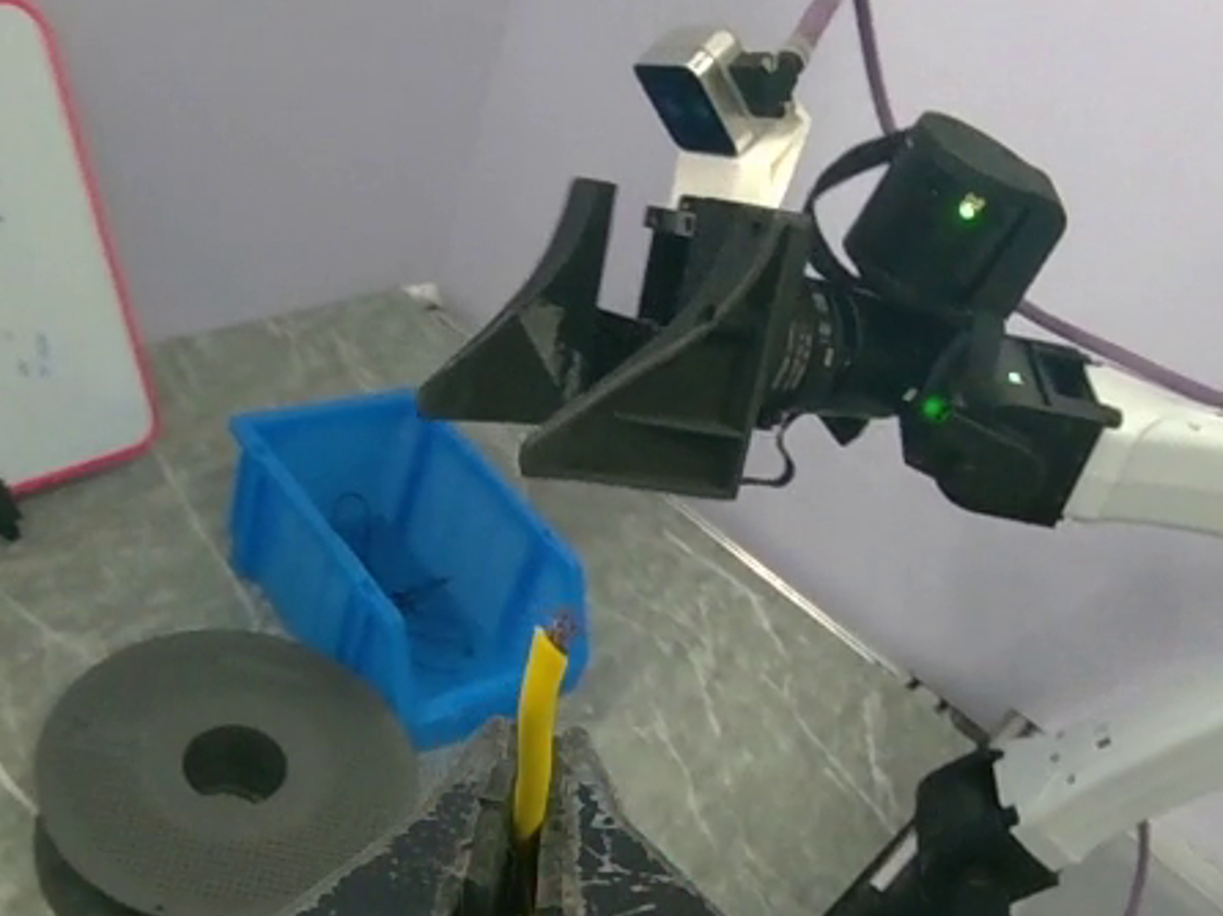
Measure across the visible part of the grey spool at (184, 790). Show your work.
True span ≈ 18.9 cm
Edges: (78, 870), (347, 671)
Apparent span = √((347 − 78)² + (870 − 671)²) = 335 px
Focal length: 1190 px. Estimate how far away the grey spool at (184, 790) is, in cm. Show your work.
Depth = focal length × true span / apparent span = 1190 × 18.9 / 335 = 67.1 cm
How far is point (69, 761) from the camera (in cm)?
60.6
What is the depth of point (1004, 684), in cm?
99.8
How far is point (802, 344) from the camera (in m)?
0.457
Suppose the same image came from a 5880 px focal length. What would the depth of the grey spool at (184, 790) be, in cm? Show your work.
Depth = focal length × true span / apparent span = 5880 × 18.9 / 335 = 331.7 cm
